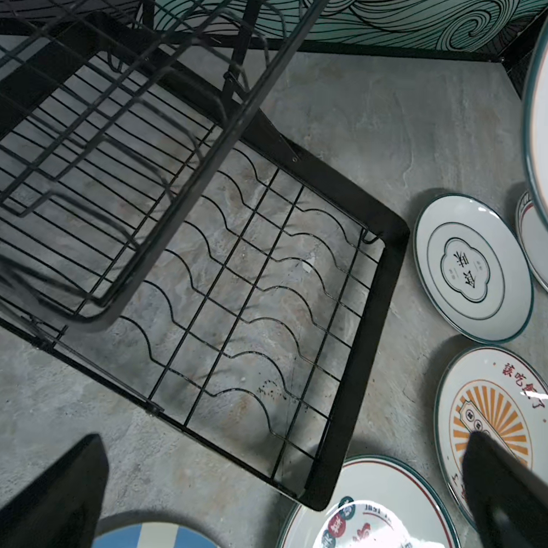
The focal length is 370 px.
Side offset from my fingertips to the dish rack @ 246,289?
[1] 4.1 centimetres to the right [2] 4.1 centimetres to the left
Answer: [2] 4.1 centimetres to the left
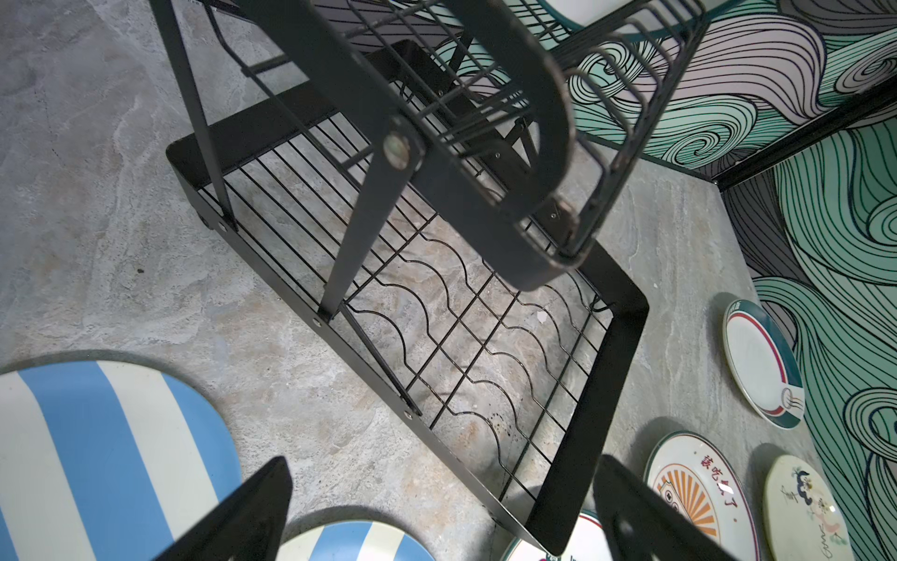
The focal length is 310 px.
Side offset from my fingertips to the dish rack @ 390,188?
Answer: 1.5 centimetres to the left
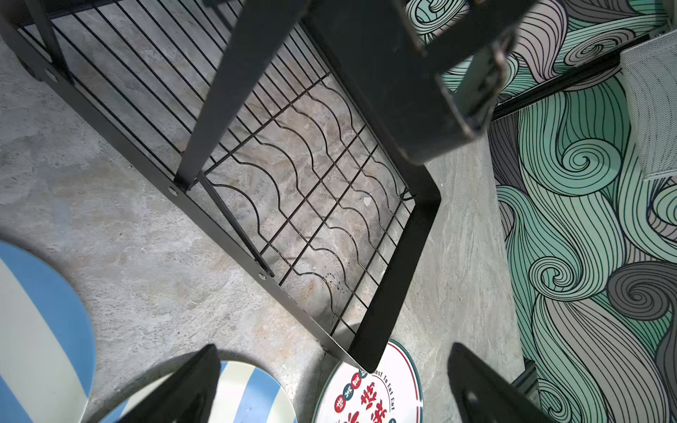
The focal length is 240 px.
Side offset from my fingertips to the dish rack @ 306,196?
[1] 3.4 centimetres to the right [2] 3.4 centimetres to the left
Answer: [2] 3.4 centimetres to the left
